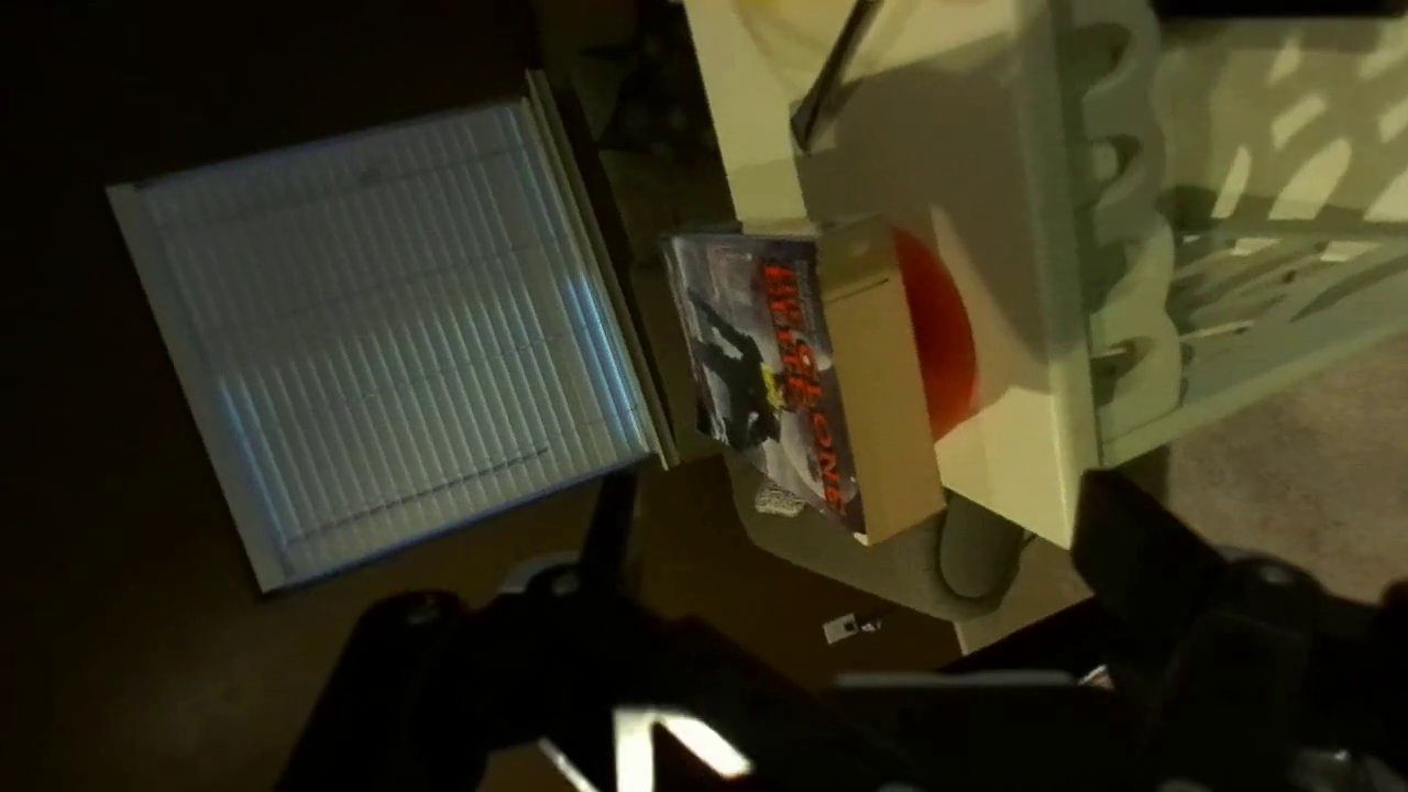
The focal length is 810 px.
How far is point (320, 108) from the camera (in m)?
2.29
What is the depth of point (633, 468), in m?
2.53
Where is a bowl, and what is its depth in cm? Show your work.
Pixel: (942, 340)
Endpoints: (925, 246), (960, 423)
Span in pixels = sqrt((960 - 925)^2 + (423 - 246)^2) = 180 px
Actual span: about 7.4 cm
Distance = focal length * actual span / span in pixels = 810 * 7.4 / 180 = 33.3 cm
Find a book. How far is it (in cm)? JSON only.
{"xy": [807, 380], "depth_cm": 28.3}
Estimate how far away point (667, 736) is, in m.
0.09
